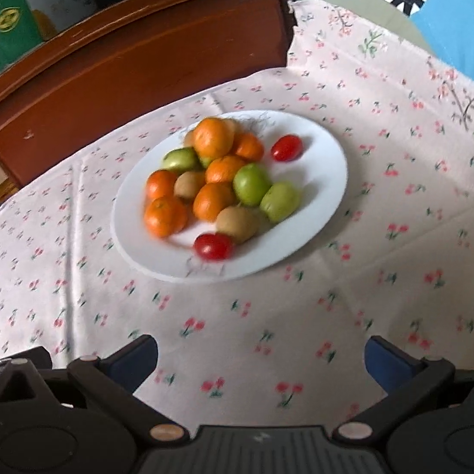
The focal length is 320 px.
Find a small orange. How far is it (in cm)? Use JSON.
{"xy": [216, 196], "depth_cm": 22.6}
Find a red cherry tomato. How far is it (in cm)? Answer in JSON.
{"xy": [287, 147], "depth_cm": 25.8}
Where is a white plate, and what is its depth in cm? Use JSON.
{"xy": [320, 171], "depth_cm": 24.7}
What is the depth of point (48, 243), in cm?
29.0
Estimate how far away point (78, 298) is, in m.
0.24
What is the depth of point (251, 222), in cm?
21.6
